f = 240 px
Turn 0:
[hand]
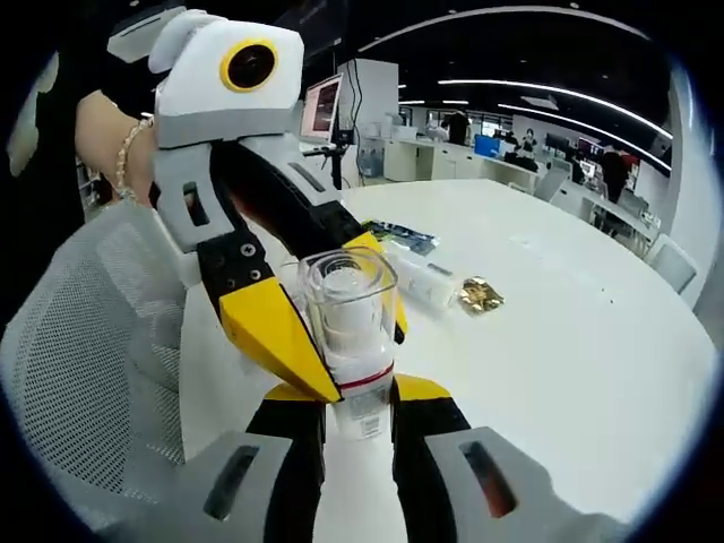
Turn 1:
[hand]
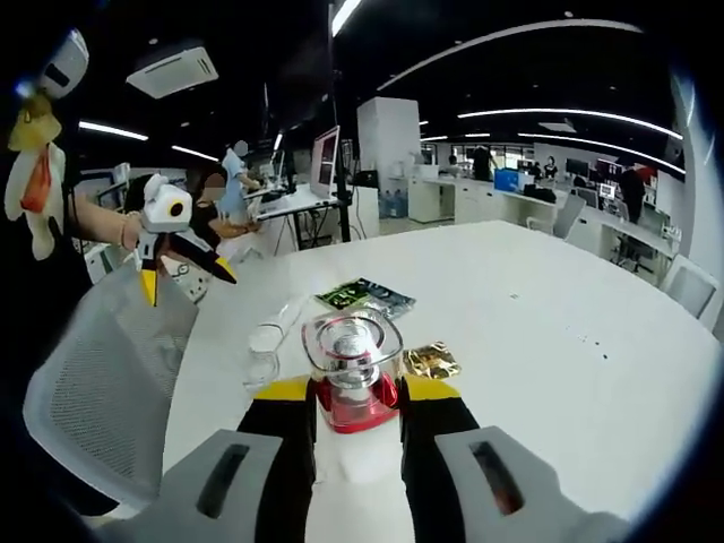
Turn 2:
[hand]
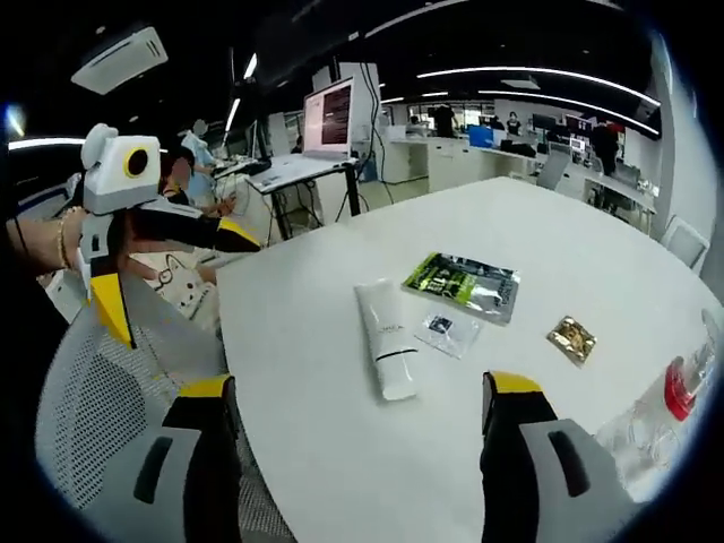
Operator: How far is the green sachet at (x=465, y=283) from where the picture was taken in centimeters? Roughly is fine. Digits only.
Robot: 32
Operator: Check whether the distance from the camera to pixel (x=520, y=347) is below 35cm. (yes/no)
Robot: yes
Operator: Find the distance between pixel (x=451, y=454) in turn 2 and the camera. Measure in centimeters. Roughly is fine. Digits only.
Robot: 14
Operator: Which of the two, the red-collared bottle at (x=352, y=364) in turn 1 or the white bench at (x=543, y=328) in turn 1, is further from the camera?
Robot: white bench
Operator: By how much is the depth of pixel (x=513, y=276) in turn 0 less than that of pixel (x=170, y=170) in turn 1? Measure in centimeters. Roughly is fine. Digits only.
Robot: 358
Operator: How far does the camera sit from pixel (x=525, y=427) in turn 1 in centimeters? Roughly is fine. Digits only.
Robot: 17
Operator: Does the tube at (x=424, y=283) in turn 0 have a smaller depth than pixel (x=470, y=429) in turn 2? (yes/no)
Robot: no
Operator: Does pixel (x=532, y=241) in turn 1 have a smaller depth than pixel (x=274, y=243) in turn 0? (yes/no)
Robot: no
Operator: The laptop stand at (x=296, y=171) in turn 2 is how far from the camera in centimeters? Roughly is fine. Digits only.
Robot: 59
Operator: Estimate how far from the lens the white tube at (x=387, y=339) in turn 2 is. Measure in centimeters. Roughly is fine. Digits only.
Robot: 23
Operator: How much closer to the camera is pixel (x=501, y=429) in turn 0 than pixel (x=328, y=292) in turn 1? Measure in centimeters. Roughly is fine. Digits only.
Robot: 34
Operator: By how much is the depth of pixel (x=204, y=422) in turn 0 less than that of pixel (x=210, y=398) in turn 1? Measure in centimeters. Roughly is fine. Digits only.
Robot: 9
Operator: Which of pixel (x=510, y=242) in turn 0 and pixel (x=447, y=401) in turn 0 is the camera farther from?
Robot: pixel (x=510, y=242) in turn 0
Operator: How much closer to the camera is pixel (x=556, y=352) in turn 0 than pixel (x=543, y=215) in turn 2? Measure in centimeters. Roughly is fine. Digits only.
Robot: 32
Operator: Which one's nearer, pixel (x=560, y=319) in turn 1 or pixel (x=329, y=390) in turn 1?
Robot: pixel (x=329, y=390) in turn 1
